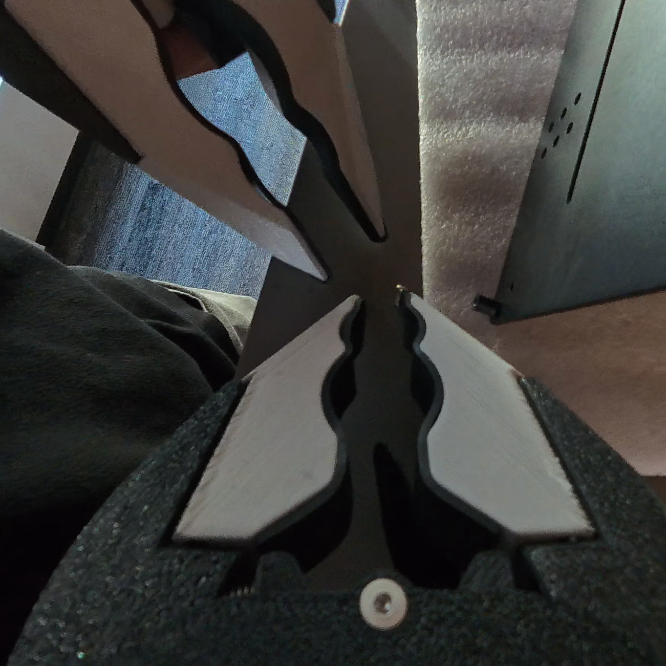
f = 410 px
> Depth of the surface at (558, 102) from the viewer in millimetres?
Estimated at 138 mm.
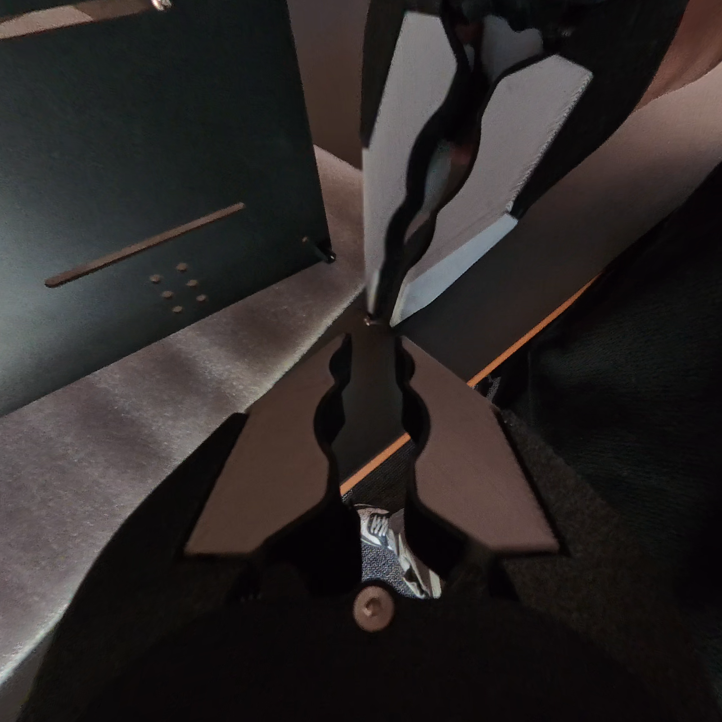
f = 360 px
> Depth of the surface at (191, 85) from the viewer in millimetres?
Estimated at 109 mm.
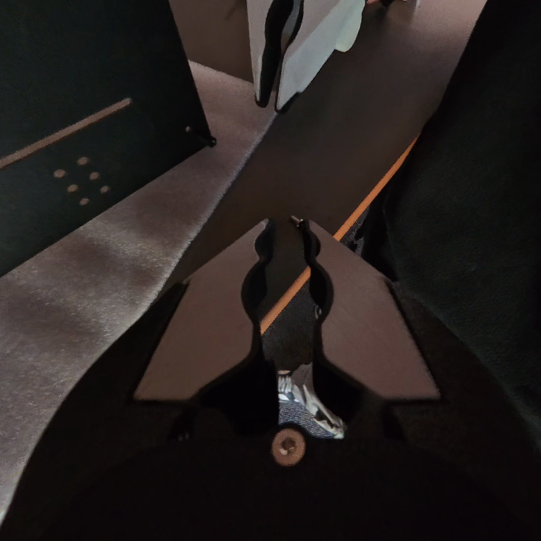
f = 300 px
> Depth of the surface at (14, 250) from the viewer in millimetres?
Estimated at 134 mm.
